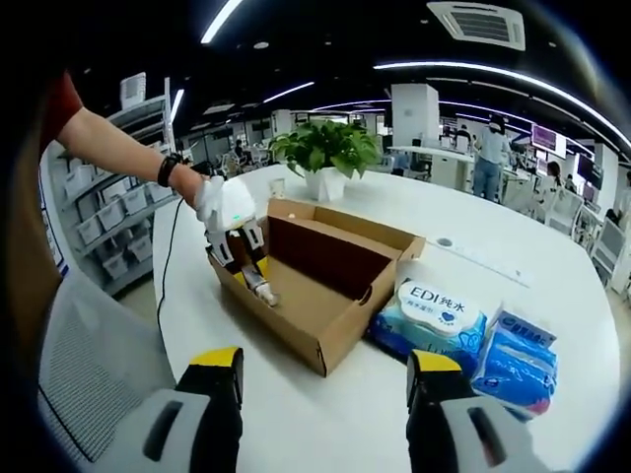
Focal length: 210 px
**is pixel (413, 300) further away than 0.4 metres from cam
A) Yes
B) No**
B)

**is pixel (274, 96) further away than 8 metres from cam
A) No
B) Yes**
A)

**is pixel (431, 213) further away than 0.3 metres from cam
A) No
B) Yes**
B)

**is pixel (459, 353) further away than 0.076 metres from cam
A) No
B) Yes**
B)

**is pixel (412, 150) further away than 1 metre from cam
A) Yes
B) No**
A)

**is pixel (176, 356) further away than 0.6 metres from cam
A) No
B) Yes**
A)

